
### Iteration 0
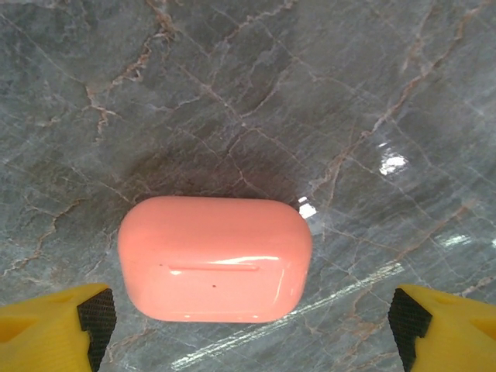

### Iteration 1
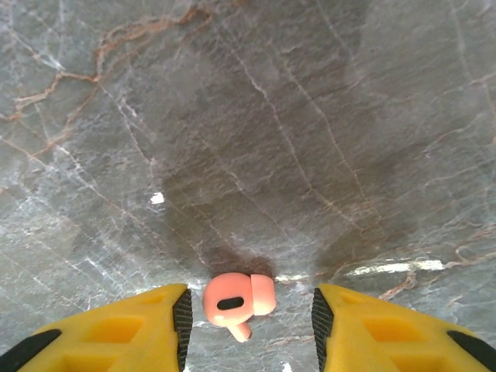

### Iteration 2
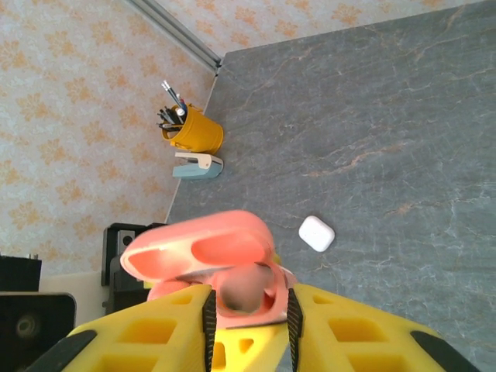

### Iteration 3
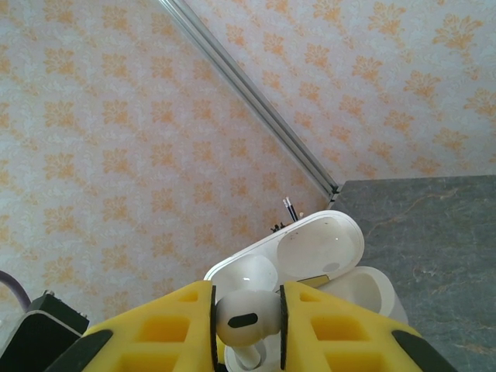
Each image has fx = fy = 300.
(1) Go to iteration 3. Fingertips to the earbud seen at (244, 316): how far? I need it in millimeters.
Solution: 12
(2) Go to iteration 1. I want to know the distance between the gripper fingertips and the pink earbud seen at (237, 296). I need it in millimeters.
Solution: 8
